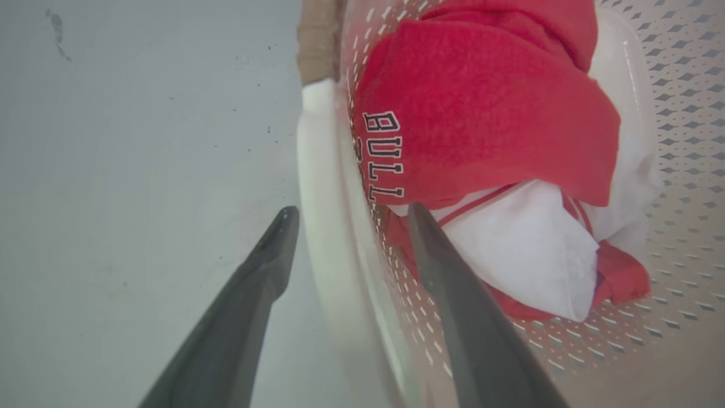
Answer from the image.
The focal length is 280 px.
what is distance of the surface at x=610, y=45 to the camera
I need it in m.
Around 0.225 meters.

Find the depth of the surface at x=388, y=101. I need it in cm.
Around 16.3 centimeters.

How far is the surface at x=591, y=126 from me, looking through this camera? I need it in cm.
Around 14.3 centimeters.

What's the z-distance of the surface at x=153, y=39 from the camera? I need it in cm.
Around 23.2 centimeters.

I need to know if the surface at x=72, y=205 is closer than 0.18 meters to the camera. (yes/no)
No.

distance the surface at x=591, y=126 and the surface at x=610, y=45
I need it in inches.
Around 6.0 inches.

